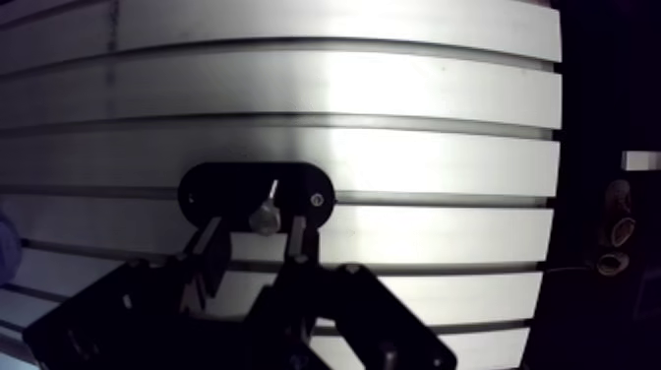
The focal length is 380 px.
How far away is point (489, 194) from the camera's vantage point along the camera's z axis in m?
0.24

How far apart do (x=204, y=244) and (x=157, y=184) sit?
12.4cm

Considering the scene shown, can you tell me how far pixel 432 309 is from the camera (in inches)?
10.25

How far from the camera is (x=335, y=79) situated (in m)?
0.23

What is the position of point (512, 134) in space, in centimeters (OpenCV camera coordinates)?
(13.2, -4.3, 24.1)

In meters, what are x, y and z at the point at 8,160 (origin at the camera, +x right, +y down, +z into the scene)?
(-0.284, -0.031, 0.246)

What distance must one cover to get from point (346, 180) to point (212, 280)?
12.1cm

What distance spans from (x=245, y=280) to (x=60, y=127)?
19.6cm

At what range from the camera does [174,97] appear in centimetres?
23.5

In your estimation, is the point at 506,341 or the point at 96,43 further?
the point at 506,341

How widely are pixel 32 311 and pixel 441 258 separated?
0.38 metres

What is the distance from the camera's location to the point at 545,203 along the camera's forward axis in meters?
0.25

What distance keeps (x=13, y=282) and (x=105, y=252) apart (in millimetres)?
138

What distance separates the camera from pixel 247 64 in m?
0.23

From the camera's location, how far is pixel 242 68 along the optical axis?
0.758ft

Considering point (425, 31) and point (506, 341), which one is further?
point (506, 341)

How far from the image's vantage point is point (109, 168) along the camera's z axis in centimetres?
24.6

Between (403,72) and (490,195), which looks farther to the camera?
(490,195)

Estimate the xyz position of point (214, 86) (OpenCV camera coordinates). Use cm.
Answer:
(-7.3, -7.2, 23.3)

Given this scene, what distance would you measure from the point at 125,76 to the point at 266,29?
107mm

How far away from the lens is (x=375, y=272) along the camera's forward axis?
0.861ft
